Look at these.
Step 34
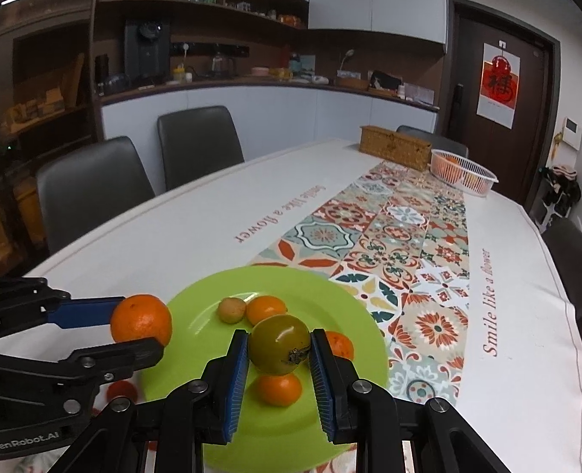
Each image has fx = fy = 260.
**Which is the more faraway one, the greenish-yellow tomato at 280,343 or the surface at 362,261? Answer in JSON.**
{"result": "surface at 362,261"}

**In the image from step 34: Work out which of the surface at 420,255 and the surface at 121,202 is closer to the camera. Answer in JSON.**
{"result": "surface at 420,255"}

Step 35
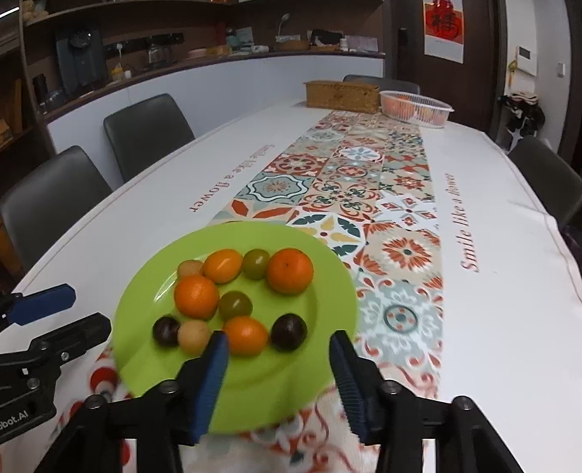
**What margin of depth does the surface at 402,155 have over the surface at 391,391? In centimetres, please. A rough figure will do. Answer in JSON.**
{"result_cm": 43}

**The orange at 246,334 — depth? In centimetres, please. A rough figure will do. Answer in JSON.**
{"result_cm": 18}

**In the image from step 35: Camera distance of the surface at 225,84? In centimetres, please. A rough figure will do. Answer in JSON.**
{"result_cm": 138}

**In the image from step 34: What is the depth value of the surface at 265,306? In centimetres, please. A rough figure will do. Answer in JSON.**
{"result_cm": 24}

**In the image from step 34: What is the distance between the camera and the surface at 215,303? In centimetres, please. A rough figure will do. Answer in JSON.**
{"result_cm": 26}

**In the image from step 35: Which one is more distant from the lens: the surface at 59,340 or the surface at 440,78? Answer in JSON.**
{"result": "surface at 440,78"}

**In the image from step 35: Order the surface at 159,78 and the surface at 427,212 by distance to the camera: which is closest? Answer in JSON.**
{"result": "surface at 427,212"}

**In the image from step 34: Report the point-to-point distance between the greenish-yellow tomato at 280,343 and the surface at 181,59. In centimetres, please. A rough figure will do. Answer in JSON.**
{"result_cm": 168}

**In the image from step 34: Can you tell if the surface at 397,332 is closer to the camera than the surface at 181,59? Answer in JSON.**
{"result": true}

